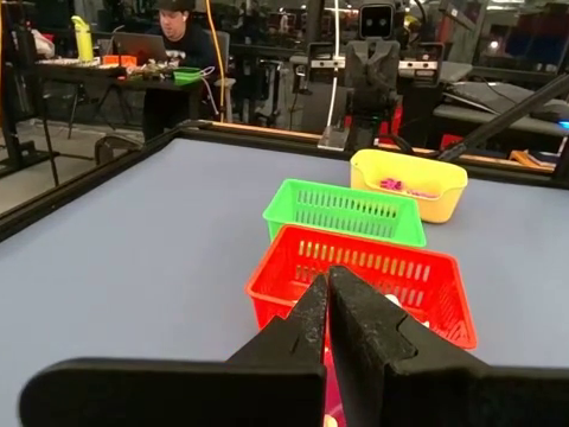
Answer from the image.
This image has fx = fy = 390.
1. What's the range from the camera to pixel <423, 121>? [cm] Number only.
100.2
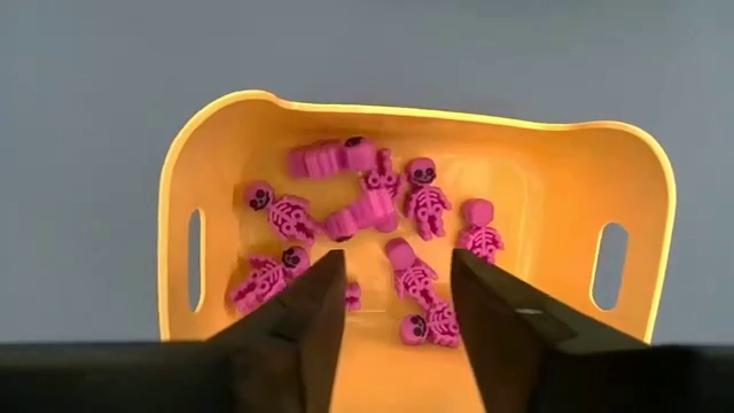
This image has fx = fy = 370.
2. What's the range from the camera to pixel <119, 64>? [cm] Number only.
14.1
